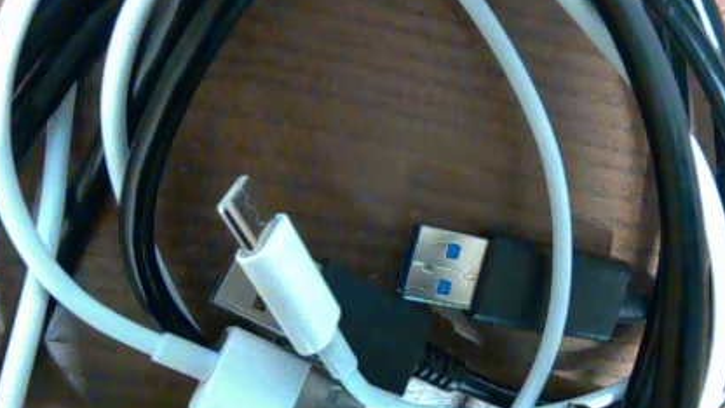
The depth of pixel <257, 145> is 8.8 cm.
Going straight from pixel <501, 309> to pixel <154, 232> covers 5.5 cm.
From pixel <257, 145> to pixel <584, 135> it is 5.4 cm.
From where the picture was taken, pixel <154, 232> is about 8.4 cm away.
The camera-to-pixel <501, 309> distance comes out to 9.1 cm.
